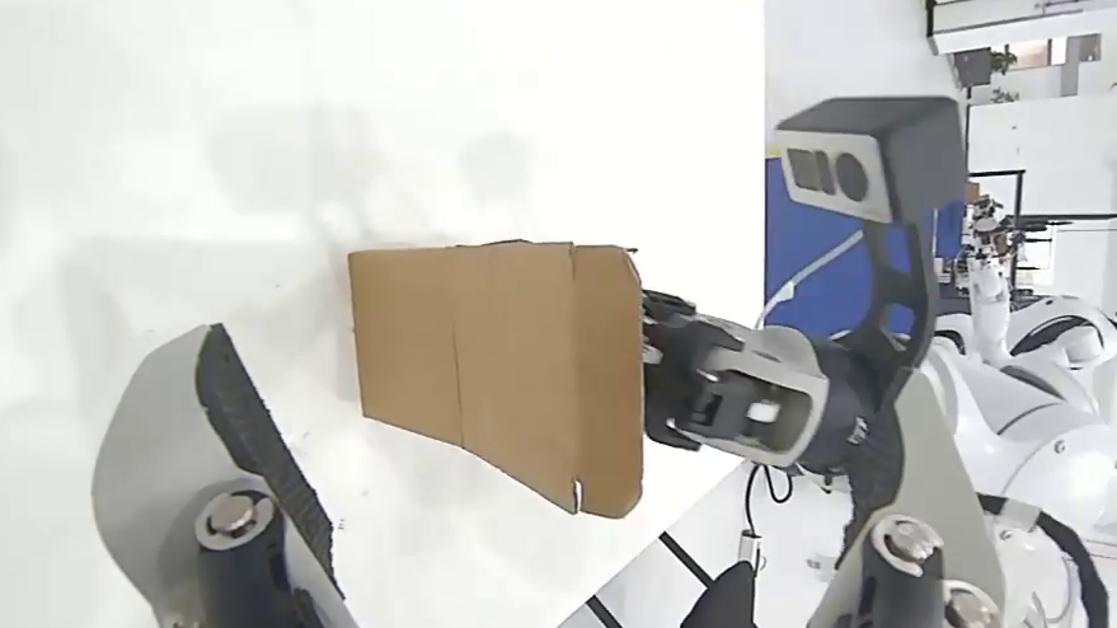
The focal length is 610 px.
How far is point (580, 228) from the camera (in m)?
0.44
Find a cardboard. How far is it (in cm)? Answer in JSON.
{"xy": [511, 354], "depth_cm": 19.9}
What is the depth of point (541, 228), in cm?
40.0
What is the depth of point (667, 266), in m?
0.56
